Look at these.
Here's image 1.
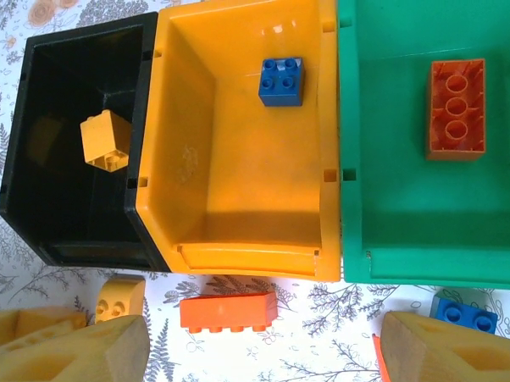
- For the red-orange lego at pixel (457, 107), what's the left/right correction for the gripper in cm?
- 13.0 cm right
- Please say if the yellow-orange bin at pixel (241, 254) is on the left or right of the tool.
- Left
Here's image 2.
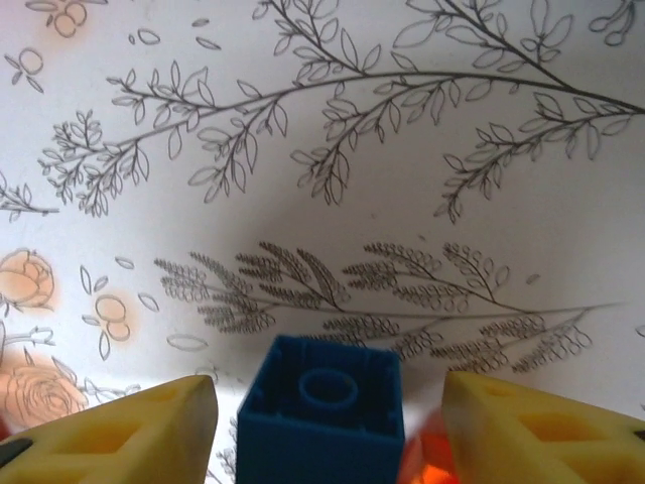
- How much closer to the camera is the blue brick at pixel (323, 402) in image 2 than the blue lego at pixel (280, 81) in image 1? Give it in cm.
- 16.8 cm
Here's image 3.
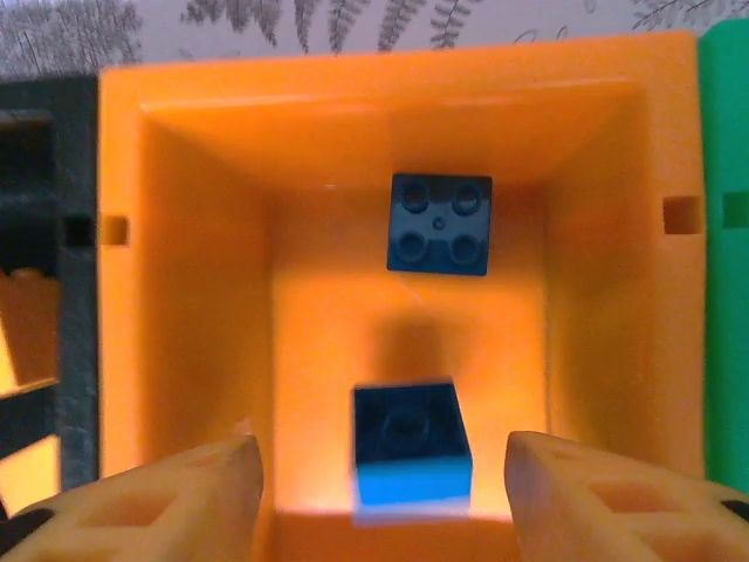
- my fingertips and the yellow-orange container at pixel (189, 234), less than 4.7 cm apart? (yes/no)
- No
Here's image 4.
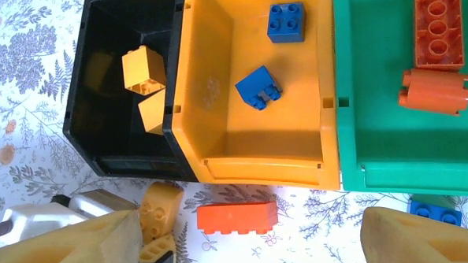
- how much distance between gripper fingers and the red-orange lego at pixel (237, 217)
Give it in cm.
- 16.9 cm
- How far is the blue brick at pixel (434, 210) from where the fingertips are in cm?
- 18.3 cm
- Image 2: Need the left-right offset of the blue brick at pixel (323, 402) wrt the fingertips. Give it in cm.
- 0.2 cm left
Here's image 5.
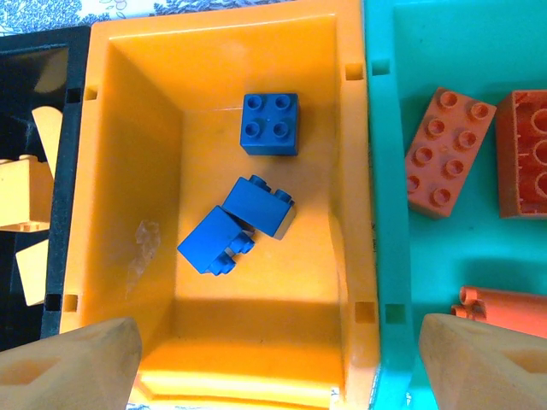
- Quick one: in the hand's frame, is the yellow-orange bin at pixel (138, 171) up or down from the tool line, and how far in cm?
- 1.6 cm up
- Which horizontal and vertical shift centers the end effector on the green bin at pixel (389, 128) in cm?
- 4.0 cm right / 4.6 cm up
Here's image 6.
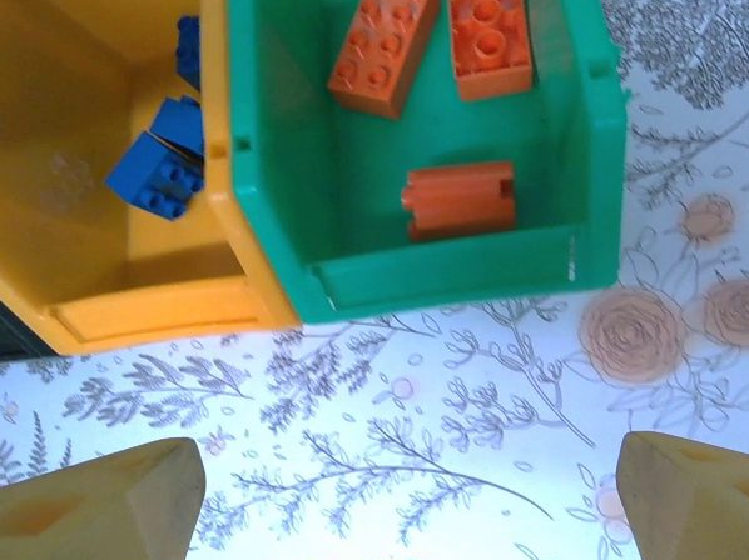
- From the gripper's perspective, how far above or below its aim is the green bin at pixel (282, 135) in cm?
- 4.1 cm up
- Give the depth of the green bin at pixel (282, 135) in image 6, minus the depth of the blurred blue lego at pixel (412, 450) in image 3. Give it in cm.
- 6.4 cm
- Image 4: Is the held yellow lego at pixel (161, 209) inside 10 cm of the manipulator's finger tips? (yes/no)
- No
